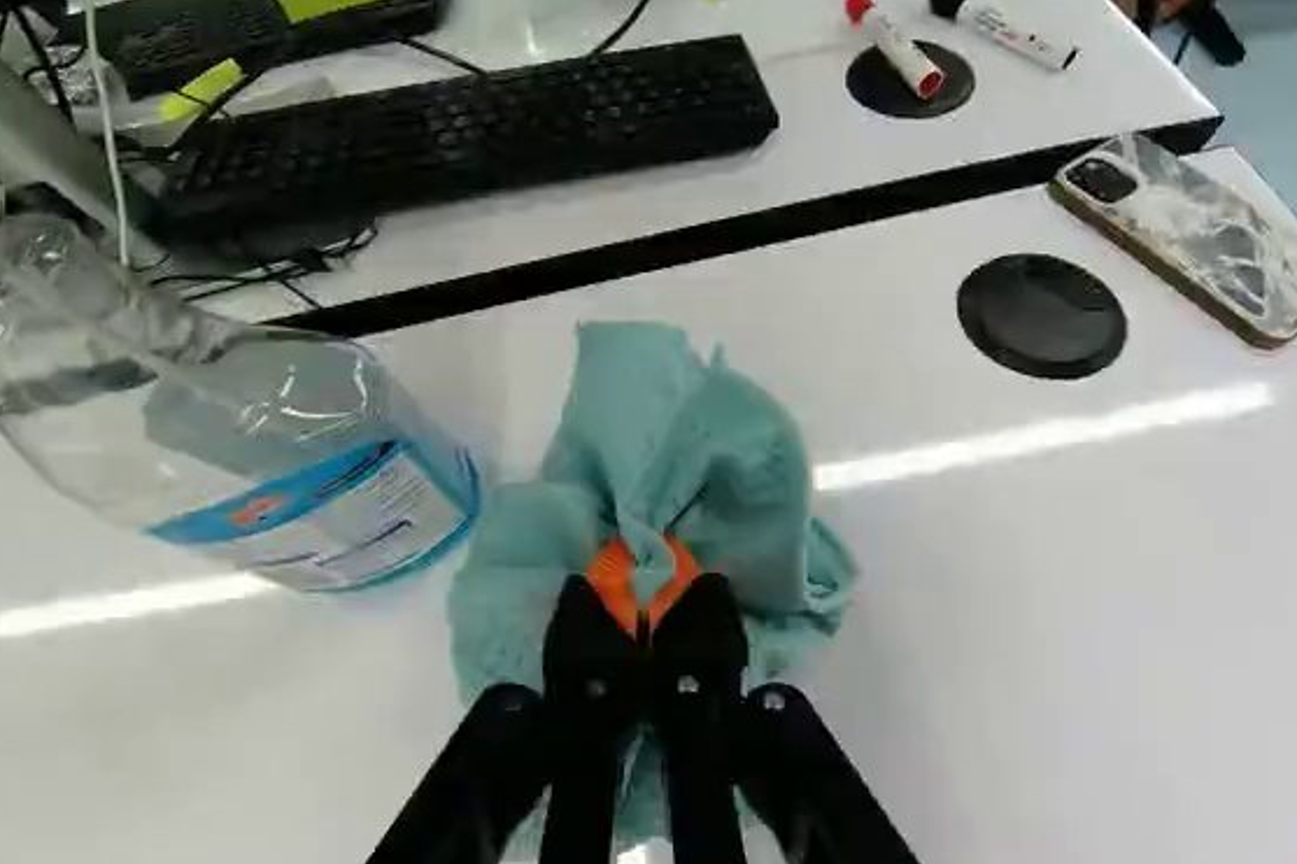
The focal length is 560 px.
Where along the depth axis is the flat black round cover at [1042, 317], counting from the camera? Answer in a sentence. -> From the lens, the flat black round cover at [1042, 317] is about 12.6 in away.
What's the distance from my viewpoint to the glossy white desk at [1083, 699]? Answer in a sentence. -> From where the picture was taken, the glossy white desk at [1083, 699] is about 9.5 in away.
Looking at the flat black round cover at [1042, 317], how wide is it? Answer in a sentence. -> The span of the flat black round cover at [1042, 317] from edge to edge is 3.7 in.
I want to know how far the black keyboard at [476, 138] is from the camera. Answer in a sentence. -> The black keyboard at [476, 138] lies at roughly 15.2 in from the camera.
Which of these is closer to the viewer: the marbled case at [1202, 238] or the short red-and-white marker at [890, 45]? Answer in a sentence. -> Of the short red-and-white marker at [890, 45] and the marbled case at [1202, 238], the one nearer the lens is the marbled case.
